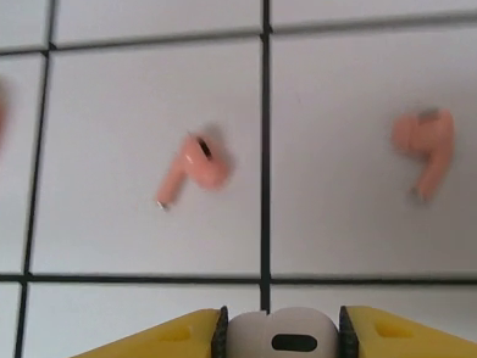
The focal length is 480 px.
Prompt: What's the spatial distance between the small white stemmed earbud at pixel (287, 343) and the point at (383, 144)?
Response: 11 cm

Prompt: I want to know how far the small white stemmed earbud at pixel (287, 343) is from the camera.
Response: 9 cm

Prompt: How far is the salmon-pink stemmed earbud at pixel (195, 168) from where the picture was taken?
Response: 18 cm

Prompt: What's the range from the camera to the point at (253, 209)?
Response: 19 cm

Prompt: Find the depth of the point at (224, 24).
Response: 20 cm

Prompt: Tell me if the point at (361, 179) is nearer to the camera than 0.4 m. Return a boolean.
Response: True

